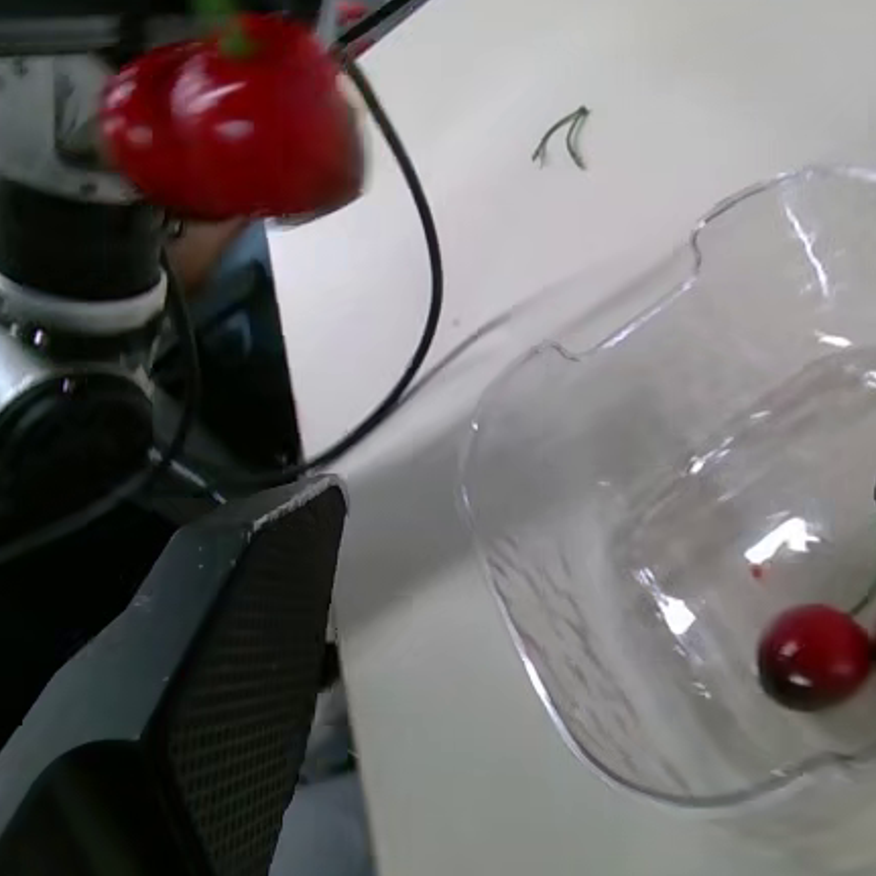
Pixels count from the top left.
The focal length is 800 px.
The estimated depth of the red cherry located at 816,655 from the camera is 215 millimeters.
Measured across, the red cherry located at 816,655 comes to 29 millimeters.
